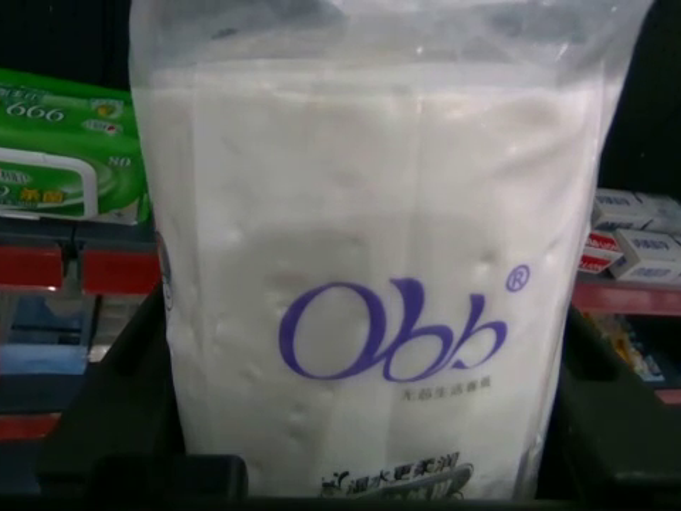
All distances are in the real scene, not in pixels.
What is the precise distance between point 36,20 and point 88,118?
25.5cm

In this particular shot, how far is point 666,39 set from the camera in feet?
2.152

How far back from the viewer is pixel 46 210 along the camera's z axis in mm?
353

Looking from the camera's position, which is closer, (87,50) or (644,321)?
(87,50)

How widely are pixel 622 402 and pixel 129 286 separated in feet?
1.279

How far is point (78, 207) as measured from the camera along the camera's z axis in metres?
0.357

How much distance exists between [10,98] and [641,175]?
842 mm

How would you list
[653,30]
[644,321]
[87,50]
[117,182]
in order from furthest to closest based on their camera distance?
[644,321]
[653,30]
[87,50]
[117,182]

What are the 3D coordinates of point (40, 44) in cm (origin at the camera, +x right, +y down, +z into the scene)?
(-32.9, -23.2, 48.6)

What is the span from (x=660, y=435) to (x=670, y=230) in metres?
0.764

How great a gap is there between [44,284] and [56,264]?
21 millimetres

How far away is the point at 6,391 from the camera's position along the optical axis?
0.638m

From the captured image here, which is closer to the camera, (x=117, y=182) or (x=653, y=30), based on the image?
(x=117, y=182)

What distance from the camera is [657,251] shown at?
0.644 meters

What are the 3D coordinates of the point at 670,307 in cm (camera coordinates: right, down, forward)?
(46.9, 7.4, 69.1)

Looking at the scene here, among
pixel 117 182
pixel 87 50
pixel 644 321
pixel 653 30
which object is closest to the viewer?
pixel 117 182

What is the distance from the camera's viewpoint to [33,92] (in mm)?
321

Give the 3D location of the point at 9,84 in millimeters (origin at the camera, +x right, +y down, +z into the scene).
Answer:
(-239, -124, 318)

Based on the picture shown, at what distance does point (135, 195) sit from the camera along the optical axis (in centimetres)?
36.6

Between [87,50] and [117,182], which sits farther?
[87,50]

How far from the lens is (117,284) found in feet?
1.280

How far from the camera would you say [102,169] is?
0.333 meters

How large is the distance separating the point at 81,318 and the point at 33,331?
6.7 centimetres
